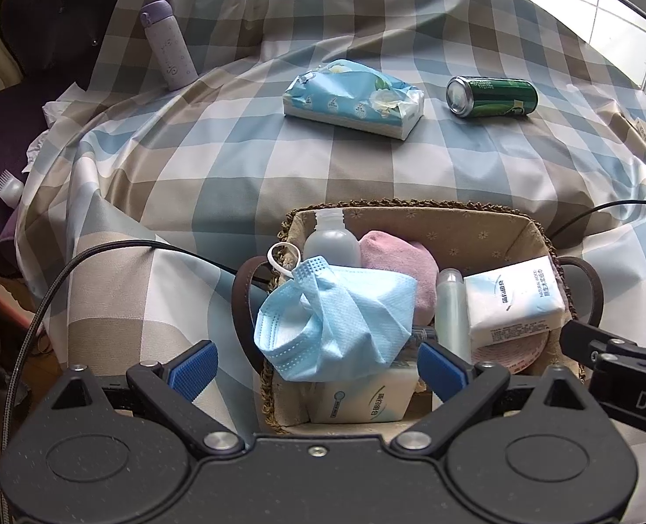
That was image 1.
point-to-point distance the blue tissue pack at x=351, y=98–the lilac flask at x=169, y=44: 0.40 meters
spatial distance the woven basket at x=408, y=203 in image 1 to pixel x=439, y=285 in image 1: 0.07 meters
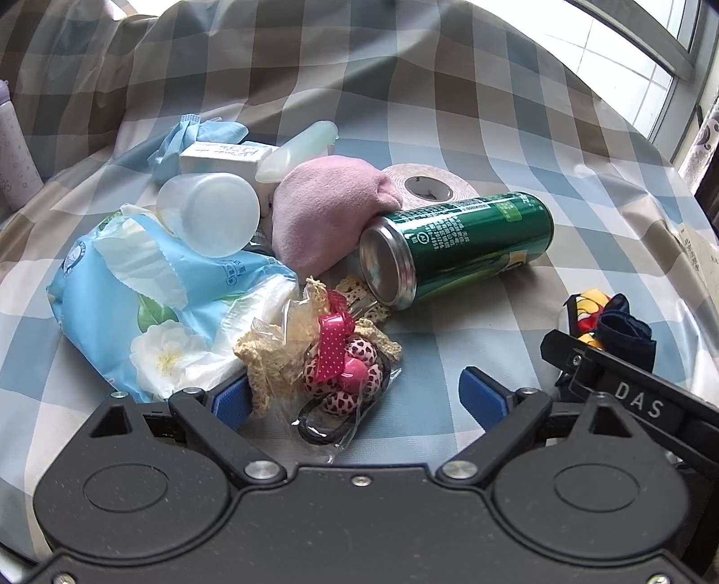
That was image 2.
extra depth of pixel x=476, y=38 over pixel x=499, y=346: 0.17 meters
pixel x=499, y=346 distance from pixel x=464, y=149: 0.27 meters
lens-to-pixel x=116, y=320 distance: 0.12 meters
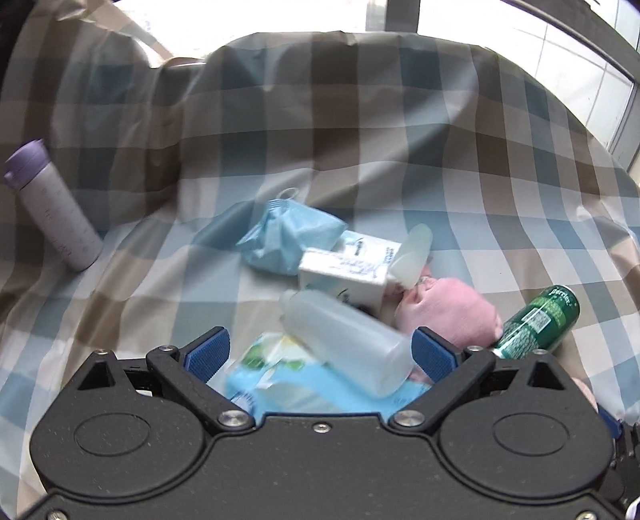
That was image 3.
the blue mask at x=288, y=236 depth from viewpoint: 0.28 meters
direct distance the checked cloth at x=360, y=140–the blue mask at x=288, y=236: 0.18 meters
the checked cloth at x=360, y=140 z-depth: 0.37 meters
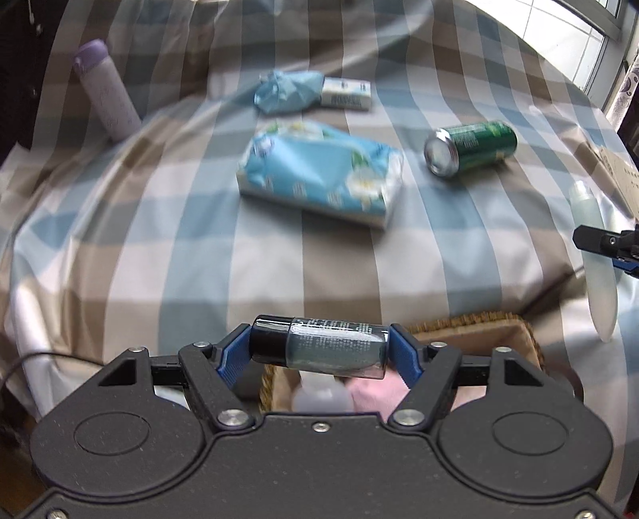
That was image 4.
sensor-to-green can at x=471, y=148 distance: 0.28 meters
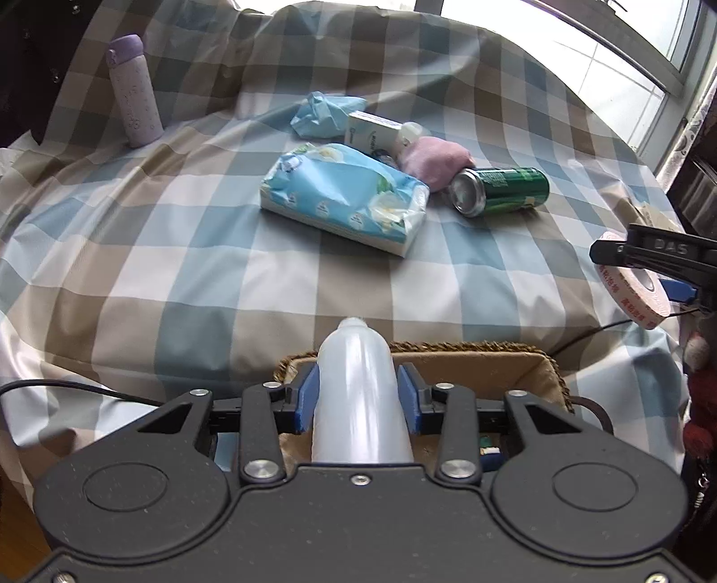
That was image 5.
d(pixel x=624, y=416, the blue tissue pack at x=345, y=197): 0.31 meters
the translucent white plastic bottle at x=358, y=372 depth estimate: 0.13 meters
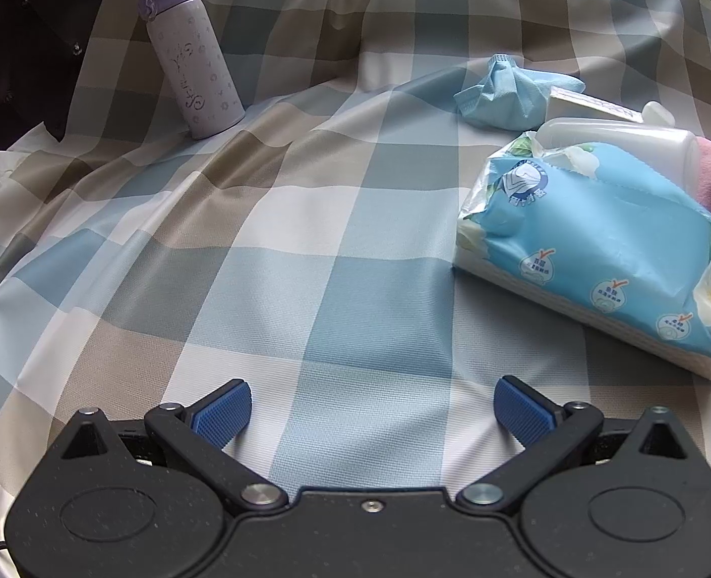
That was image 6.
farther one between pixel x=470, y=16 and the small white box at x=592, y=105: pixel x=470, y=16
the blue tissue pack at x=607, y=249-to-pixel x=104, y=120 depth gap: 0.23 meters
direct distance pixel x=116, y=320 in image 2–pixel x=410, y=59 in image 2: 0.41 meters
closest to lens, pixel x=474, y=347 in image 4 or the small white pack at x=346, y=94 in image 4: pixel x=474, y=347 in image 4
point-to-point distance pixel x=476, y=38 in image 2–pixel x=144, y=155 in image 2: 0.46 meters
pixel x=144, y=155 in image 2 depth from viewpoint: 0.28 meters
